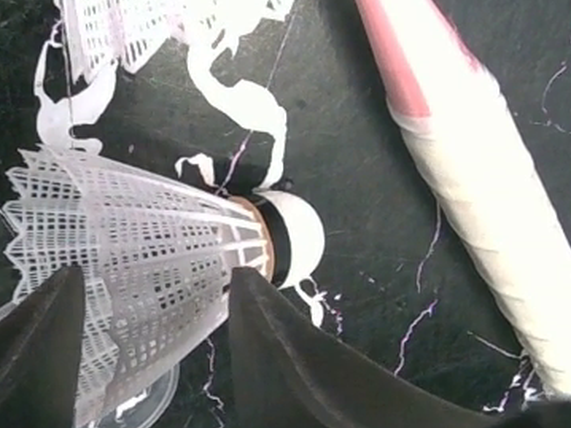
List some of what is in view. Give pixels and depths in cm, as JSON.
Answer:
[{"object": "cork", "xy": [291, 236], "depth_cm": 18.9}, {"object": "shuttlecock", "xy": [156, 236], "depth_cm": 14.9}]

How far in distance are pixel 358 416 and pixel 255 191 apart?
0.12 meters

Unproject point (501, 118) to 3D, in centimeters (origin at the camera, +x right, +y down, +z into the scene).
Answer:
(5.2, -2.4, 18.0)

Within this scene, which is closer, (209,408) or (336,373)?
(336,373)

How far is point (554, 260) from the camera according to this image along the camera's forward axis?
0.22 metres

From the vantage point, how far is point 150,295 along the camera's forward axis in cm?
14.9

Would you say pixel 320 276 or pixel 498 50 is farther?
pixel 320 276

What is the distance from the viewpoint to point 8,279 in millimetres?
179

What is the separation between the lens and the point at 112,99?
16.4cm

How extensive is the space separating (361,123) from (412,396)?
120mm

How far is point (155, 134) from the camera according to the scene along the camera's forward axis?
0.17 meters

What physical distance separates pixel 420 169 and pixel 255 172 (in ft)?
0.14

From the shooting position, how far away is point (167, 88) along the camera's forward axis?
168 millimetres

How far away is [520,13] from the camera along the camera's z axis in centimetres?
19.7

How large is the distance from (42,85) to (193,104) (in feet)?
0.13

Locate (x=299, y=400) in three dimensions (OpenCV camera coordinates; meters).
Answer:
(0.001, 0.021, 0.080)

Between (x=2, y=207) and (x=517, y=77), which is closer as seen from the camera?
(x=2, y=207)

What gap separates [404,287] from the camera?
23.6 centimetres
